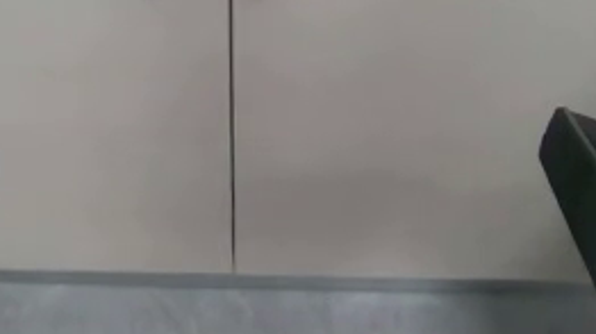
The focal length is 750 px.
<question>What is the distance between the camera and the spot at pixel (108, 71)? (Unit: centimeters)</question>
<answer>Around 61.2 cm.</answer>
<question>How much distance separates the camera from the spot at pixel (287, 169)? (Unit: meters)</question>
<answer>Around 0.723 m.</answer>
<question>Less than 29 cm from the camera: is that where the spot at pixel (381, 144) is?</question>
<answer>No</answer>
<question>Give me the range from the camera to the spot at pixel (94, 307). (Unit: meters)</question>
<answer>It's 0.916 m away.</answer>
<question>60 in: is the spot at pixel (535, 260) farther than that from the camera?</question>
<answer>No</answer>
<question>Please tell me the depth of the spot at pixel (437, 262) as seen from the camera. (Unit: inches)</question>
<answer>Maybe 33.8 in.</answer>
